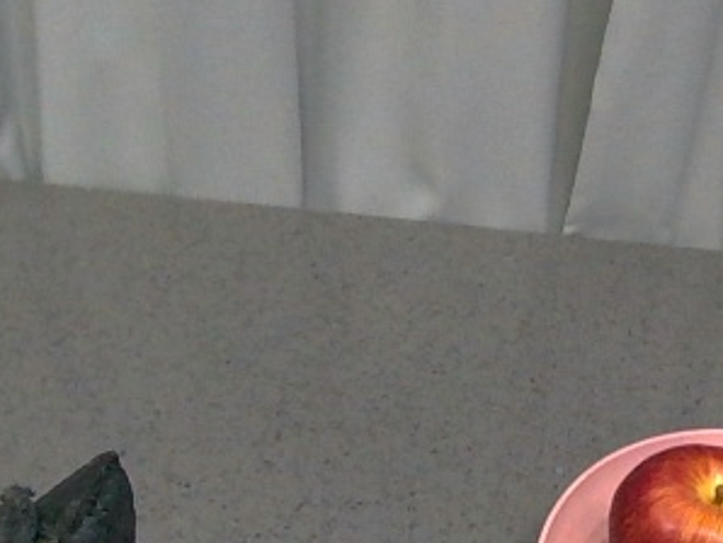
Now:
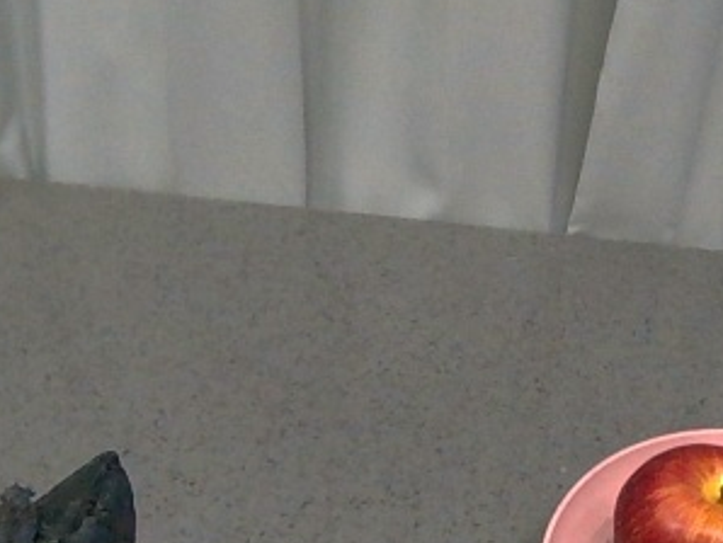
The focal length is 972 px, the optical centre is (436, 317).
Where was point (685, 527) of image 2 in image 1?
[680, 527]
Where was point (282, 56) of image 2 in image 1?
[278, 57]
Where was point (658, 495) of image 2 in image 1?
[653, 496]
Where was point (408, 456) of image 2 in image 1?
[404, 457]
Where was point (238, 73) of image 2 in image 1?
[234, 74]
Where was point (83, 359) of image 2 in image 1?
[79, 361]
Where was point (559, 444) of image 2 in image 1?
[555, 445]
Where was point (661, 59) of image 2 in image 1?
[656, 59]
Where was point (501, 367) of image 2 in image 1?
[497, 367]
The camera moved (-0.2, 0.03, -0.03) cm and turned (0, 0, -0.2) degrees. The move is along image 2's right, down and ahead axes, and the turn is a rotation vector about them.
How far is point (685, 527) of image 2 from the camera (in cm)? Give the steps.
Same point in image 1: (680, 527)
Lens distortion: small
Without the rotation = (680, 527) rotated by (0, 0, 0.2) degrees = (679, 528)
Parallax in x = 679 - 685 = -6 px, too small to triangulate
Depth: about 38.4 cm
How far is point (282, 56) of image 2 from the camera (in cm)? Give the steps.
Same point in image 1: (278, 57)
Lens distortion: small
Without the rotation = (278, 57) rotated by (0, 0, 0.2) degrees = (279, 56)
Parallax in x = 279 - 282 = -3 px, too small to triangulate
Depth: about 68.3 cm
